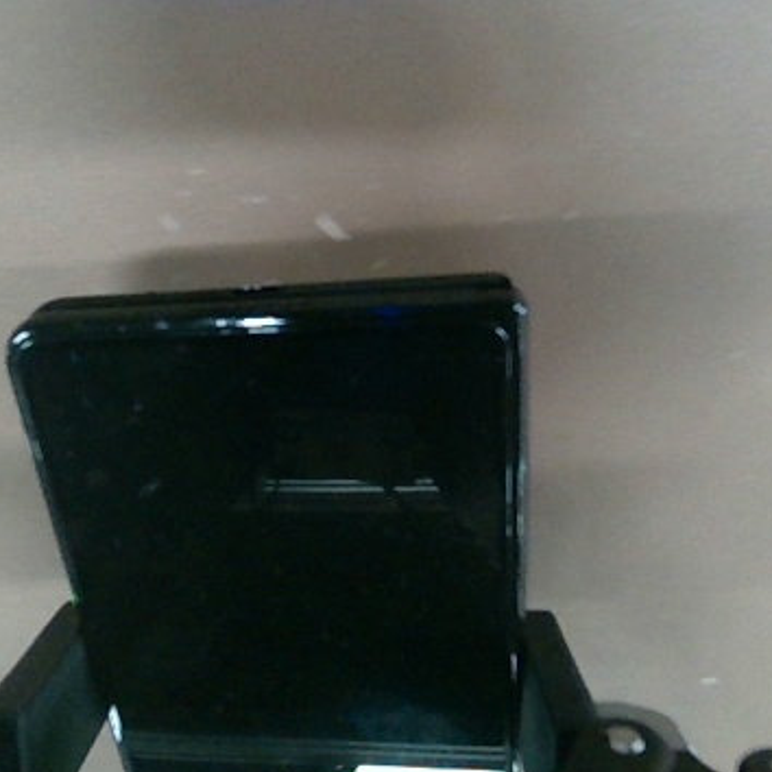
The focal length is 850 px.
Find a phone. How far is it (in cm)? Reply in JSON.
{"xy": [282, 469], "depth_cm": 12.0}
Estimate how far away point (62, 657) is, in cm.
13.2
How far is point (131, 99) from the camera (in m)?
0.140
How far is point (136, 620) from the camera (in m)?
0.133
